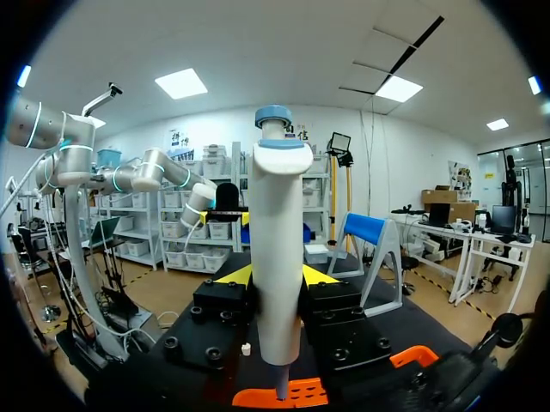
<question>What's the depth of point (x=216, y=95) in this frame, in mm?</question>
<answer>2297 mm</answer>
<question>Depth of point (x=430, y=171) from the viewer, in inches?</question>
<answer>106.6 in</answer>
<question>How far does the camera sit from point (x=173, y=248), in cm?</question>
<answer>240.9 cm</answer>
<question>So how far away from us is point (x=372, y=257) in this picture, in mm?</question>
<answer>2662 mm</answer>
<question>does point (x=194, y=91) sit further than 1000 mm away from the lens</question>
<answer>yes</answer>
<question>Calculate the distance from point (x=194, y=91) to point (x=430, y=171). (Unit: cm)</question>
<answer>443.8 cm</answer>
